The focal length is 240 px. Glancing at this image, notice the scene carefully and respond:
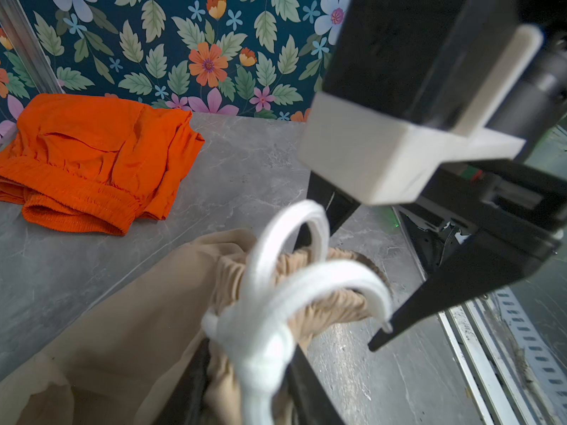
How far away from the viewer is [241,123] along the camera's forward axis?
52.2cm

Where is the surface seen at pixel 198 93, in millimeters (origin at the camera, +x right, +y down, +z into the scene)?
(-210, -271, 557)

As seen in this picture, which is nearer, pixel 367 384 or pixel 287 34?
pixel 367 384

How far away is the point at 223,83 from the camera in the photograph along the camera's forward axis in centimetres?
54.8

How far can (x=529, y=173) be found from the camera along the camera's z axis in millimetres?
108

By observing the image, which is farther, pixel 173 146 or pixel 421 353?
pixel 173 146

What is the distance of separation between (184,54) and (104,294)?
0.475 meters

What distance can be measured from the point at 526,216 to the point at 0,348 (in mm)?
432

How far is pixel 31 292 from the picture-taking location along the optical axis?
24.6 centimetres

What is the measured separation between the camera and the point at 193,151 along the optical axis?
0.434 m

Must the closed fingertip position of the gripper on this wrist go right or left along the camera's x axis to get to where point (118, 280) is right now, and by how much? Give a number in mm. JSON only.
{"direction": "left", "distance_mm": 200}

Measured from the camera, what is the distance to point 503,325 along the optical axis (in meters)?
0.361

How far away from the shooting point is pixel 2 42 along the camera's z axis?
0.379 metres

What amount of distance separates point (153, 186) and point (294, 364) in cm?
34.8

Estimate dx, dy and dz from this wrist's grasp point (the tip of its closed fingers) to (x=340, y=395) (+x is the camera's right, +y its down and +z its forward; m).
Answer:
(0.075, 0.136, 0.178)

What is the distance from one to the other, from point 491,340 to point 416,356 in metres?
0.111

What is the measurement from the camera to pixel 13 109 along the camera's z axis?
0.405 metres

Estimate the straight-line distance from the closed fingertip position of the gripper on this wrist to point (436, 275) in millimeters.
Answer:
90

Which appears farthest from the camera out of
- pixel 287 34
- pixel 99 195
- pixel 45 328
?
pixel 287 34

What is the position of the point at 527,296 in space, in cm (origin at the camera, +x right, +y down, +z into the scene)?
(34.6, 11.4, 39.9)

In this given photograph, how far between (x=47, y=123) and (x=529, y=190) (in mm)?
588

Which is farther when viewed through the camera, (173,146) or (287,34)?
(287,34)

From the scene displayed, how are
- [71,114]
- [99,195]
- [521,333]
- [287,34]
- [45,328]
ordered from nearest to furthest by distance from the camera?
[45,328] → [99,195] → [521,333] → [71,114] → [287,34]

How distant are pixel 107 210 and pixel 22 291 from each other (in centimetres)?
12.9

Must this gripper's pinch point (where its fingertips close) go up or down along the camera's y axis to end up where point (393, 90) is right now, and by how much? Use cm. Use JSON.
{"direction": "up", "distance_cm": 7.5}

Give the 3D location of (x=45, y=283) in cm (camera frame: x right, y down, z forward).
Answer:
(-29.8, 8.3, 25.5)

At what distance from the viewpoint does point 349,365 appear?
0.290 m
